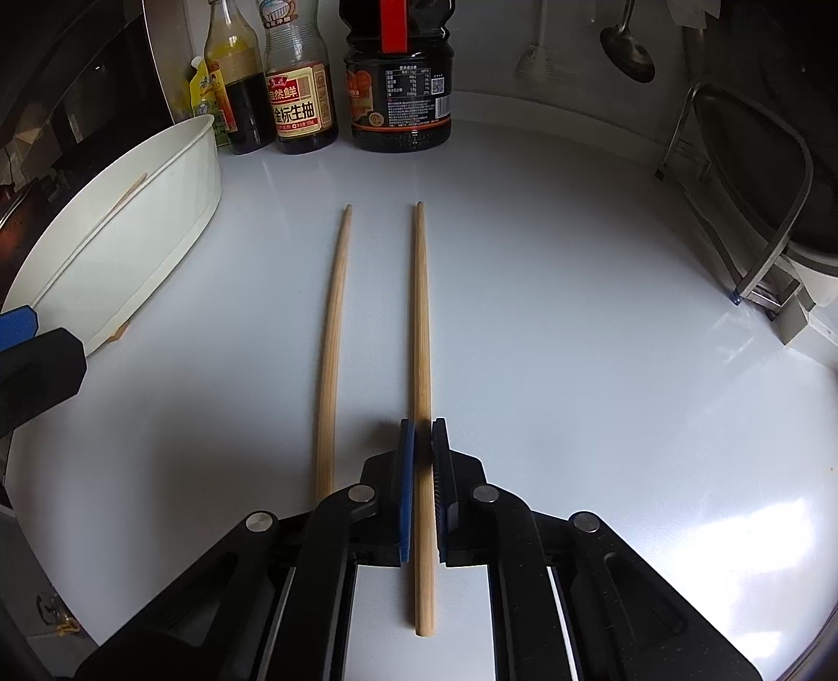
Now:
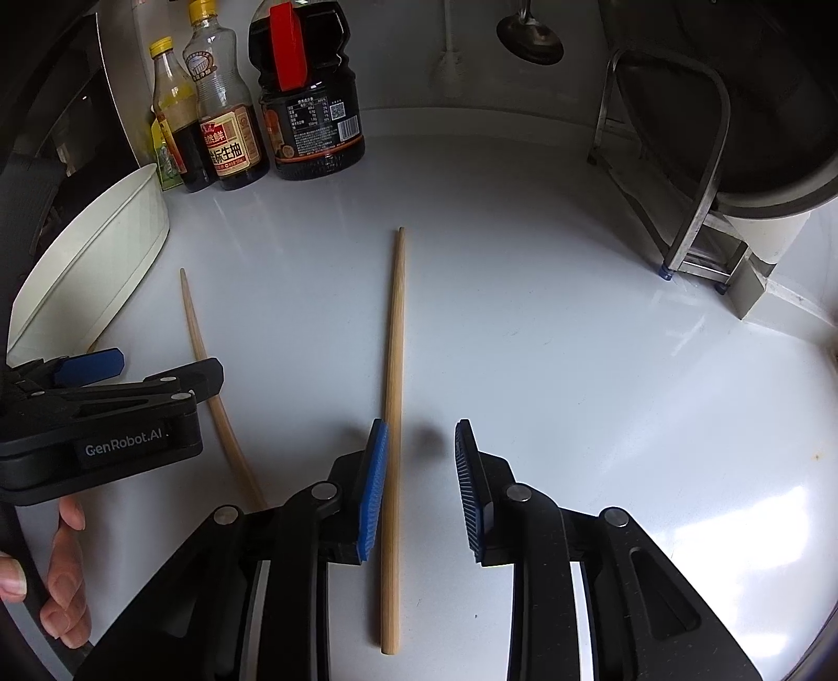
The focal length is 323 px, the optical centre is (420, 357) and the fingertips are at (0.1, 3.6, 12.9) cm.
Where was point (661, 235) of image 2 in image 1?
[735, 266]
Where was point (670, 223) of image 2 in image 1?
[736, 252]
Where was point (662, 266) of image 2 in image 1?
[733, 292]
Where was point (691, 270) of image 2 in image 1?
[755, 298]
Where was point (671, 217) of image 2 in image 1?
[732, 242]
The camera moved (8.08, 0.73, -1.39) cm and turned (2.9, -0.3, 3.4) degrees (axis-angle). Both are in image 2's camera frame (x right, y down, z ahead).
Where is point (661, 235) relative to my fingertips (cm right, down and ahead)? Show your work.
In image 1: (735, 266)
Lens distortion: too large to triangulate
Estimated depth ≈ 18.0 cm
Right of the camera ≈ 18.2 cm
Down from the camera ≈ -9.1 cm
From the fingertips = (right, down, depth) - fingertips = (18.2, -9.1, 18.0) - (0.1, 3.6, 12.9) = (18.1, -12.7, 5.1) cm
If I closed now, would that point be between the fingertips? no
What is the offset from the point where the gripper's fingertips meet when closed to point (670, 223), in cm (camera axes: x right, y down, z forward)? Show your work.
In image 1: (736, 252)
Lens distortion: too large to triangulate
Estimated depth ≈ 18.6 cm
Right of the camera ≈ 20.2 cm
Down from the camera ≈ -10.8 cm
From the fingertips = (right, down, depth) - fingertips = (20.2, -10.8, 18.6) - (0.1, 3.6, 12.9) = (20.1, -14.4, 5.7) cm
If I closed now, would that point be between the fingertips? no
